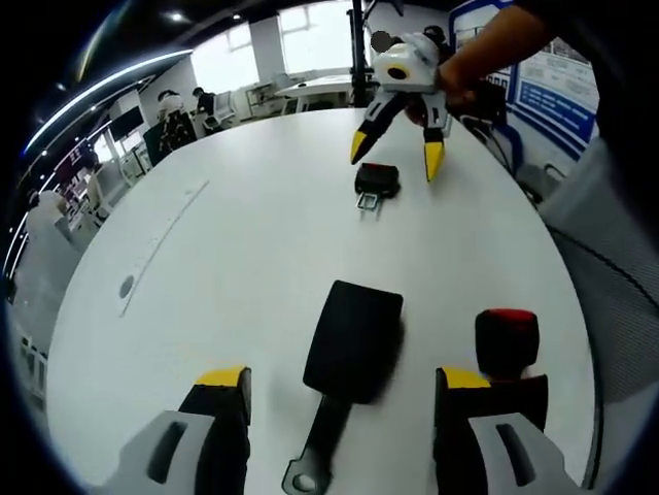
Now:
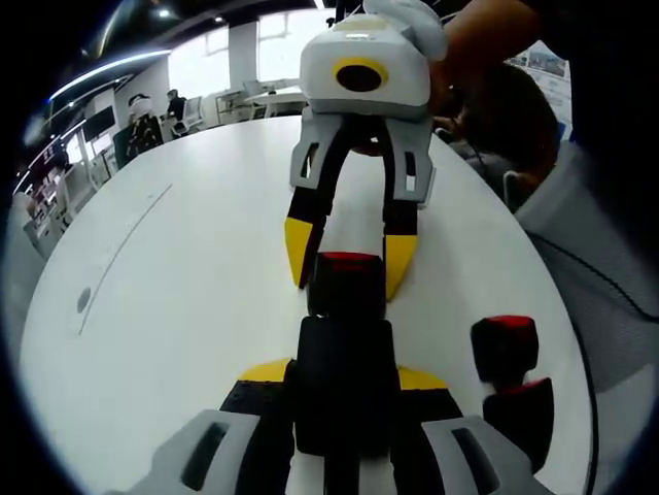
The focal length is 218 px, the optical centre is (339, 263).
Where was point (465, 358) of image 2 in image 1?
[470, 347]
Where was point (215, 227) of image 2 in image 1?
[254, 220]
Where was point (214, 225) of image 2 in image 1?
[253, 218]
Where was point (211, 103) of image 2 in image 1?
[241, 97]
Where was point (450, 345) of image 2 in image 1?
[457, 334]
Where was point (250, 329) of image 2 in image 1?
[283, 309]
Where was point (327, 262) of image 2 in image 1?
moved
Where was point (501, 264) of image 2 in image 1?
[518, 261]
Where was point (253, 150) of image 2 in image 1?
[287, 146]
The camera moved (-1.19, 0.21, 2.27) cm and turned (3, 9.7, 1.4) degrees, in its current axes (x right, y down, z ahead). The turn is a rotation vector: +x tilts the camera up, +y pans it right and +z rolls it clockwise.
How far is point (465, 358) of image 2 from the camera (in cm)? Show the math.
Match in image 1: (470, 347)
Lens distortion: too large to triangulate
Depth ≈ 12.6 cm
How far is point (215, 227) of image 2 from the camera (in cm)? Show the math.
Match in image 1: (254, 220)
Lens distortion: too large to triangulate
Depth ≈ 20.4 cm
